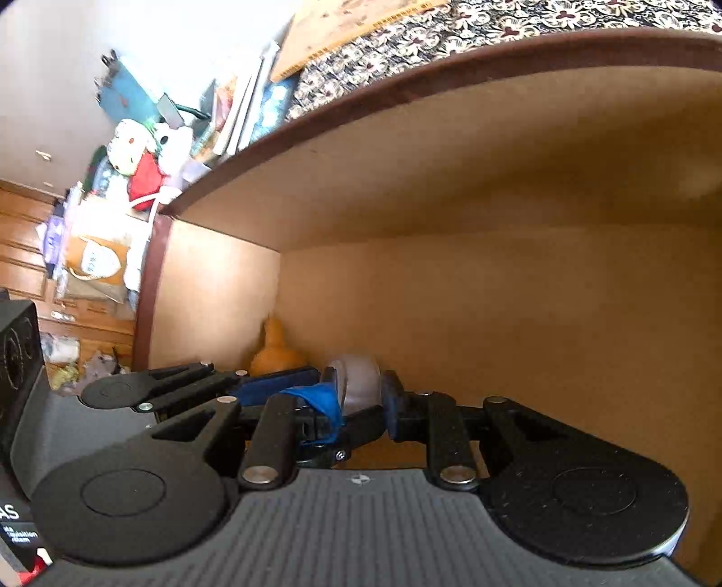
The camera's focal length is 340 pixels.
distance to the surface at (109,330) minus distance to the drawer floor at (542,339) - 1680mm
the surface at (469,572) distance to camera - 34mm
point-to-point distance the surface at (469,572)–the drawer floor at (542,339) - 125mm
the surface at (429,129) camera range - 101mm
